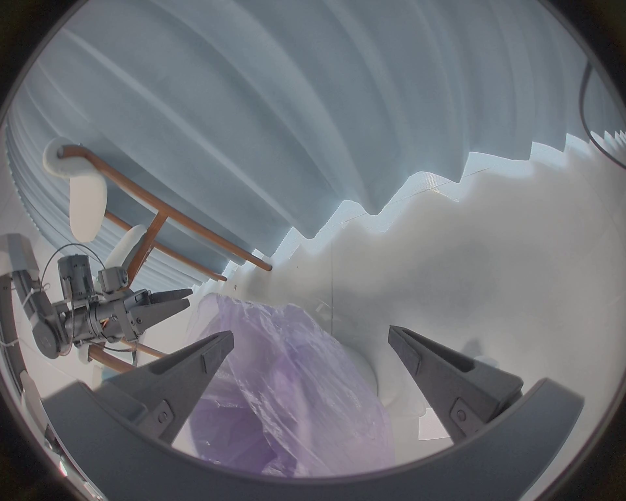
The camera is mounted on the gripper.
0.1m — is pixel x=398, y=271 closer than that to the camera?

No

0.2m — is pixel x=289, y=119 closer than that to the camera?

No

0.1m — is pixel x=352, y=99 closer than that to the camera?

No

